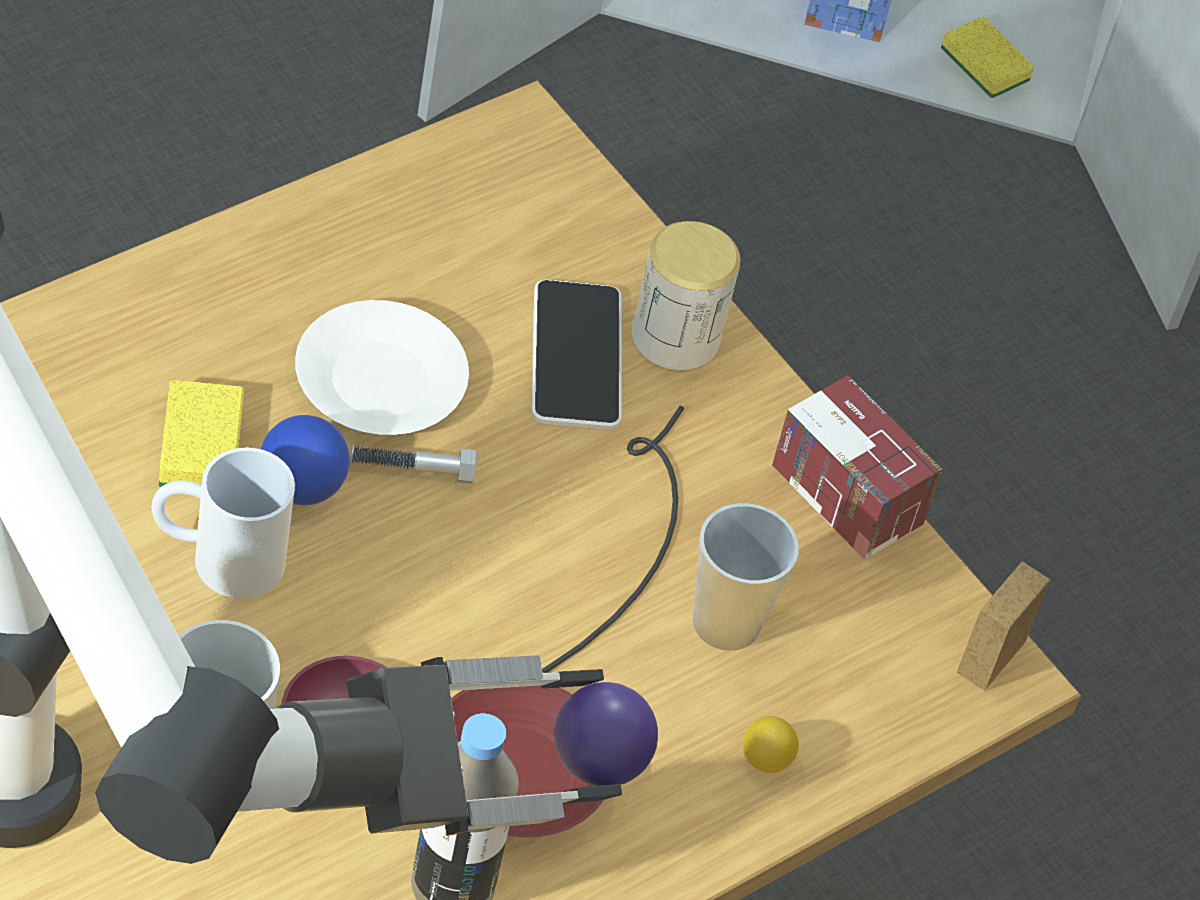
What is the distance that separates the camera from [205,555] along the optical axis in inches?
107.99

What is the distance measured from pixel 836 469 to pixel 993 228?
1447 mm

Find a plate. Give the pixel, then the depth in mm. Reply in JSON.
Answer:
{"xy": [382, 367], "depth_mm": 2921}

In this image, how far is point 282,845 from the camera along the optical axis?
103.61 inches

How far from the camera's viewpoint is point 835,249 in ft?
13.720

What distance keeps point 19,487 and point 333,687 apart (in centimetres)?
63.6

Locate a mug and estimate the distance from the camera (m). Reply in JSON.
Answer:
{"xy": [237, 521], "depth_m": 2.688}

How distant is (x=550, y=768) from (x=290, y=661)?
0.216 m

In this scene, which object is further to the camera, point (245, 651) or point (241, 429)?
point (241, 429)

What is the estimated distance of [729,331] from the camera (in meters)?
3.003

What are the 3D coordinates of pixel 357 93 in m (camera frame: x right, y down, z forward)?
(-0.286, -0.420, 4.229)

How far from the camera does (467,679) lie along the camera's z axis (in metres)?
2.207

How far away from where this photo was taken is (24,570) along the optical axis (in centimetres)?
239.7

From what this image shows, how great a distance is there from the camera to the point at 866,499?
2830 mm

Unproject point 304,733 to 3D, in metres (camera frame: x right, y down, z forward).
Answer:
(-0.173, 0.166, 2.100)

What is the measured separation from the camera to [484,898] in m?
2.605

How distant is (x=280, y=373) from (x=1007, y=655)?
0.627 meters

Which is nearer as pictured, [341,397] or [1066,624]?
[341,397]

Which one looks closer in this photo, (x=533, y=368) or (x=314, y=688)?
(x=314, y=688)
